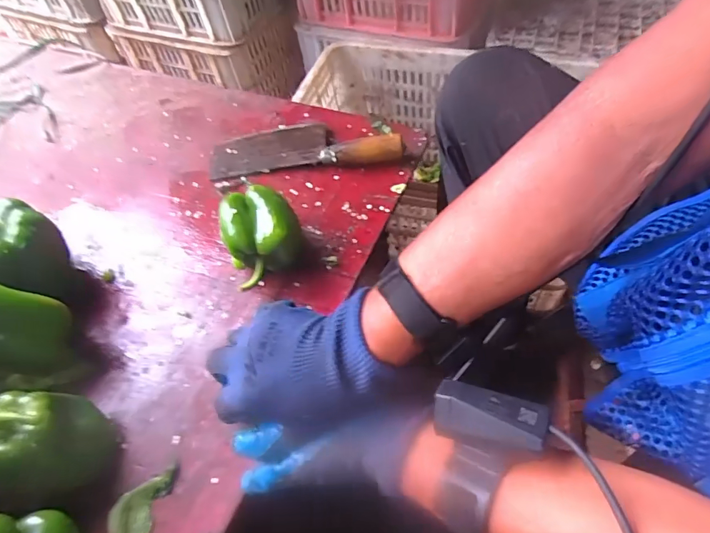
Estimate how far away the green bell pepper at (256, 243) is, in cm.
44.9
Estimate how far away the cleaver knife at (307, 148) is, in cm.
55.8
